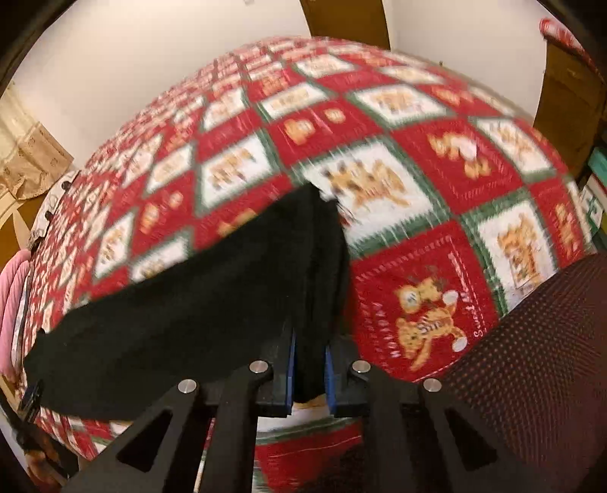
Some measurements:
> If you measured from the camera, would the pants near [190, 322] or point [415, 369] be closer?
point [415, 369]
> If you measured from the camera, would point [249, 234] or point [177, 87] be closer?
point [249, 234]
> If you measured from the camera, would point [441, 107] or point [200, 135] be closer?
point [441, 107]
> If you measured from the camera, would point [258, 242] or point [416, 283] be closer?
point [416, 283]
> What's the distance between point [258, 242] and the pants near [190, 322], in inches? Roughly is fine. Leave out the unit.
3
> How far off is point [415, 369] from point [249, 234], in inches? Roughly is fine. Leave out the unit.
6
